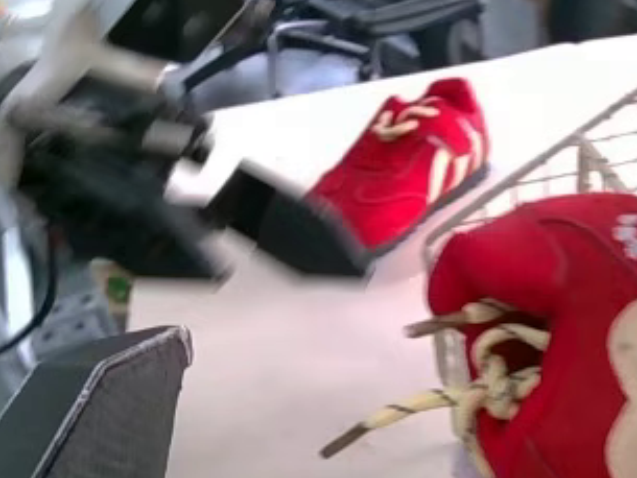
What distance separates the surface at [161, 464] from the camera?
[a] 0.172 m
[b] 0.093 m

b

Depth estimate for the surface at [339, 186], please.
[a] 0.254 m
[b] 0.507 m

b

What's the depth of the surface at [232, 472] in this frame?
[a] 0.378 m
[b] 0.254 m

a

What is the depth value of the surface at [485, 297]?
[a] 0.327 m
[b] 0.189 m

b

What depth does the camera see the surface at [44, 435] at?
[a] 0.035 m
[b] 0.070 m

b

